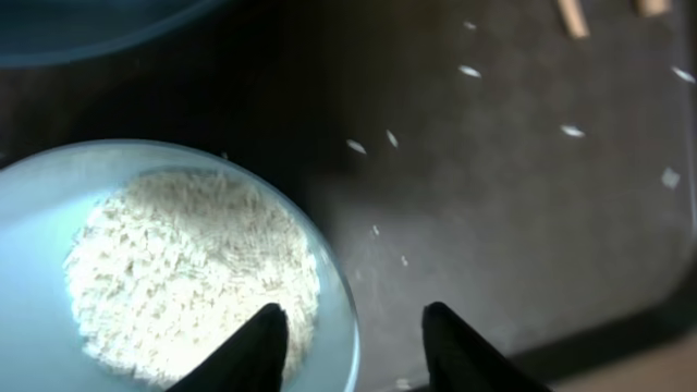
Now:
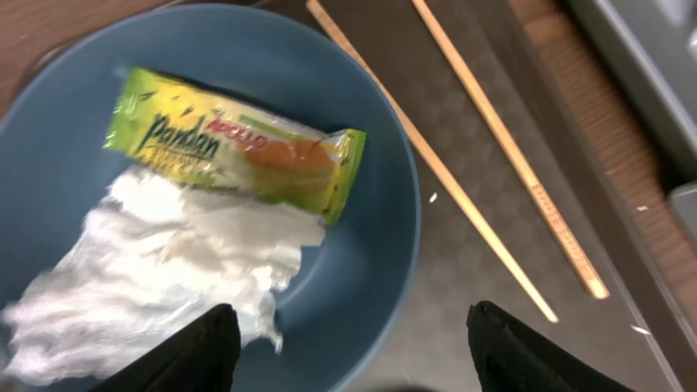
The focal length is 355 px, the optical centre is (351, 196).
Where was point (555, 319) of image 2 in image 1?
[585, 33]
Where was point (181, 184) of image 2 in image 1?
out of view
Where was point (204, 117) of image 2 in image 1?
out of view
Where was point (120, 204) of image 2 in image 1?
out of view
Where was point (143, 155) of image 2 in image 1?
out of view
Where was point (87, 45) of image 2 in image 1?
out of view
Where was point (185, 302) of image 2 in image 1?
out of view
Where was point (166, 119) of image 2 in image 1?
out of view
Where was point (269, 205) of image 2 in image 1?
out of view
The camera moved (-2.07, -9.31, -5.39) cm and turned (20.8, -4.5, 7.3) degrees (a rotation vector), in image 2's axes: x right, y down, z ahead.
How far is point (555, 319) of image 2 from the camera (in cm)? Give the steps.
In image 1: (585, 33)
Lens distortion: small
Corrected for the turn = (585, 33) rotated by (-20.8, 4.5, -7.3) degrees = (585, 140)
Shift in y = 140 - 319 = -179 px
Pixels from centre = 140 - 196 = -56 px
Depth = (focal length * move down - pixels from centre * move ahead) / shift = (355 * (-9.31) - (-56) * (-5.39)) / (-179) = (-3305.05 - 301.84) / (-179) = -3606.89 / (-179) = 20.2 cm
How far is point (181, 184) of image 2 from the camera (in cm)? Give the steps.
In image 1: out of view, so can't triangulate
Depth by eye ≈ 18.1 cm
